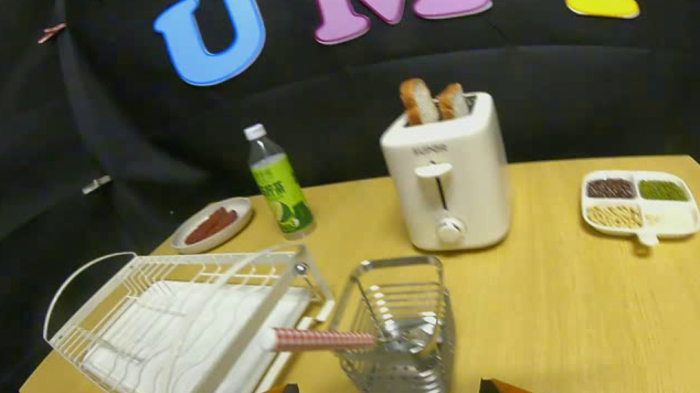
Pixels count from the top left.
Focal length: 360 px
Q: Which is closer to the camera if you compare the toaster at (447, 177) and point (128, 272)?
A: The toaster at (447, 177)
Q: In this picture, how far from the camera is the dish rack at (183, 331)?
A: 0.422 m
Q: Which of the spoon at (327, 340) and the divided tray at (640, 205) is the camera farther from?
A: The divided tray
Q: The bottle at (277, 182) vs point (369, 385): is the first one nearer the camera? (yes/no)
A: No
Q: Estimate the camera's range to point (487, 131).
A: 0.351 m
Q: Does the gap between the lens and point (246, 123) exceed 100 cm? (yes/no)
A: No
